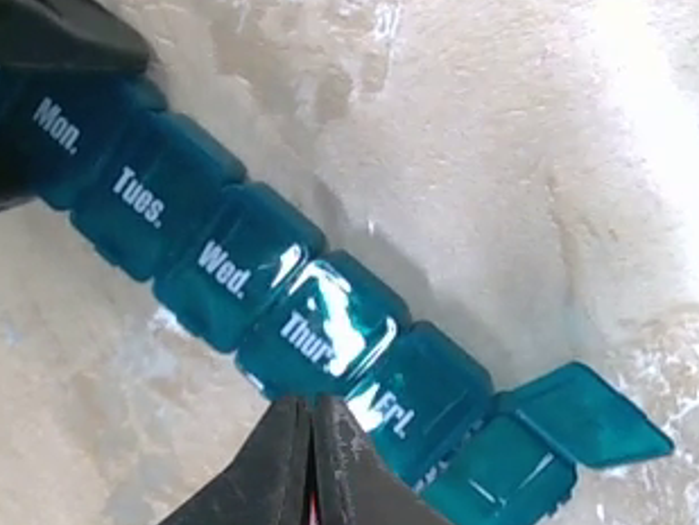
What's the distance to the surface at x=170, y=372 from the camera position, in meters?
about 0.260 m
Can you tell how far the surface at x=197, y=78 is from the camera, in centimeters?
about 24.3 cm
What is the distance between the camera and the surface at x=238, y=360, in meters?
about 0.230 m
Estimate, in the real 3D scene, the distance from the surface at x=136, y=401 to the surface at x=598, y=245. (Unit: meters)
about 0.140 m
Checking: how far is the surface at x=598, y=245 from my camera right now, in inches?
about 9.0 in
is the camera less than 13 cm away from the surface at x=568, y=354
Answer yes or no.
no
